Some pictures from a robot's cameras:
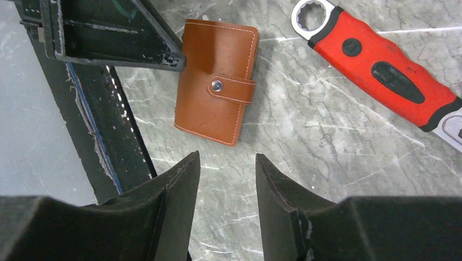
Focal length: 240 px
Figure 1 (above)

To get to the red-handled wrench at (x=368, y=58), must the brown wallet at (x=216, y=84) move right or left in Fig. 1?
right

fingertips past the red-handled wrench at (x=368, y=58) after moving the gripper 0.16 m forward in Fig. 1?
Yes.

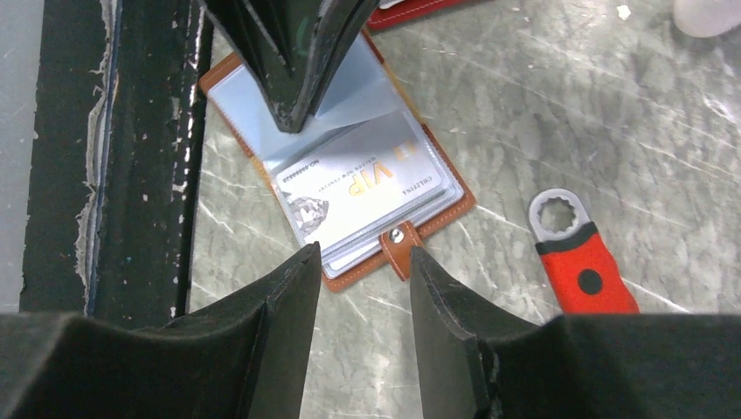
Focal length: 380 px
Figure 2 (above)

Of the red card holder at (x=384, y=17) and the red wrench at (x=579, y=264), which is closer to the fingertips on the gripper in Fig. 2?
red wrench

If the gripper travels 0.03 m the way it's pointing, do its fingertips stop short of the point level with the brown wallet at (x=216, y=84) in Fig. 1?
Yes.

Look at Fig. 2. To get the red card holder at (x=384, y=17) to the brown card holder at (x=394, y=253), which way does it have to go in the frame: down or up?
down

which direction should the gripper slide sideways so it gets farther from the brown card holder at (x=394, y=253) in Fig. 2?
left

